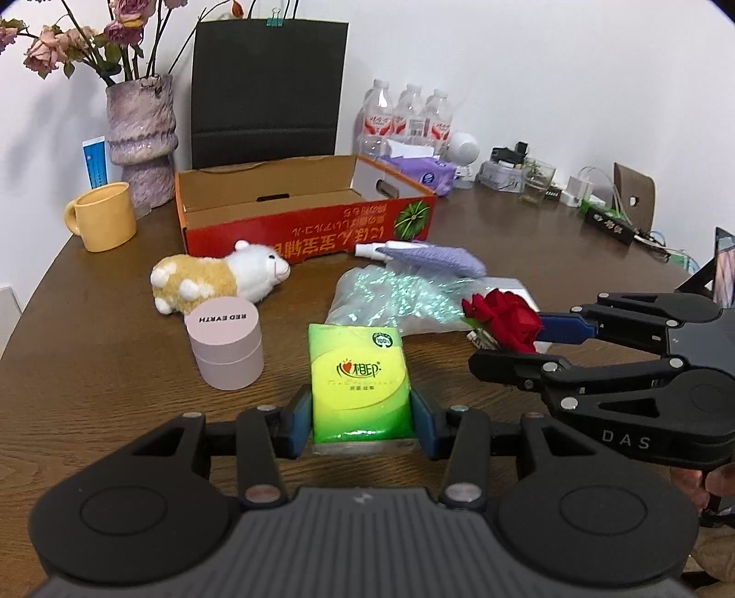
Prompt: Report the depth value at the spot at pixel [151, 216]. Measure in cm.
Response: 48.4 centimetres

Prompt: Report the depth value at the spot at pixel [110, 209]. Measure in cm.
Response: 36.5 centimetres

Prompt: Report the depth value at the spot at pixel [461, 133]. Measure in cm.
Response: 71.3 centimetres

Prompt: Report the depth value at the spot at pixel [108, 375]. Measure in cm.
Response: 23.4 centimetres

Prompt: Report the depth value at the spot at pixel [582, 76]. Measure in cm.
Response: 71.1 centimetres

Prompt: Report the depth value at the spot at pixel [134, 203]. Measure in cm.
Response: 48.9 centimetres

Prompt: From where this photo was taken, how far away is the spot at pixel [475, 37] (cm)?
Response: 59.1 centimetres

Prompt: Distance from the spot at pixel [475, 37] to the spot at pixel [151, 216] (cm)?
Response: 79.7 centimetres

